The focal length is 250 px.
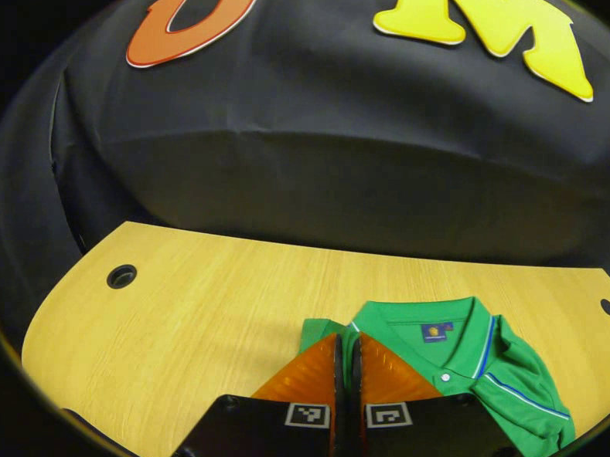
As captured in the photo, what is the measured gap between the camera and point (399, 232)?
32.7cm

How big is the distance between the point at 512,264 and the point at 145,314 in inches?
21.78

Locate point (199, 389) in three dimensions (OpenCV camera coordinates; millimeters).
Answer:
(-102, 156, 159)

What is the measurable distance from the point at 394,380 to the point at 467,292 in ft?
0.87

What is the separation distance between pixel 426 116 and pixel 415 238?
192mm

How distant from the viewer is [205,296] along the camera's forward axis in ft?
0.88

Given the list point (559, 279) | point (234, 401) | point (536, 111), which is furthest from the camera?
point (559, 279)

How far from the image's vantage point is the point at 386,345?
0.664ft

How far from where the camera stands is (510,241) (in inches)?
11.22

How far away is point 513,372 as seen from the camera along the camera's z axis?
14.0 centimetres

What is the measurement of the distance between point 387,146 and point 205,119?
25.3 cm

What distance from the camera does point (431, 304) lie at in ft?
0.81

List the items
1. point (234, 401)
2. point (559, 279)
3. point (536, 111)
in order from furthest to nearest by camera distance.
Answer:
point (559, 279) > point (536, 111) > point (234, 401)

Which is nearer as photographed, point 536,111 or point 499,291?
point 536,111

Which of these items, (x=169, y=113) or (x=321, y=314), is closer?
(x=321, y=314)

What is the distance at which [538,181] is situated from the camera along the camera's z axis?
223 millimetres

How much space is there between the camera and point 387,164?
0.28m

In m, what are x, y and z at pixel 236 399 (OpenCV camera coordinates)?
(-0.029, 0.069, 0.067)

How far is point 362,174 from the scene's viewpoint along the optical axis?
0.29 m

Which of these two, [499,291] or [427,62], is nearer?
[427,62]

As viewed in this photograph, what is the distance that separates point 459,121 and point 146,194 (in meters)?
0.51

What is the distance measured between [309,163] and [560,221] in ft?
1.35

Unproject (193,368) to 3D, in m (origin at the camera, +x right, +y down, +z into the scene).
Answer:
(-0.112, 0.143, 0.179)
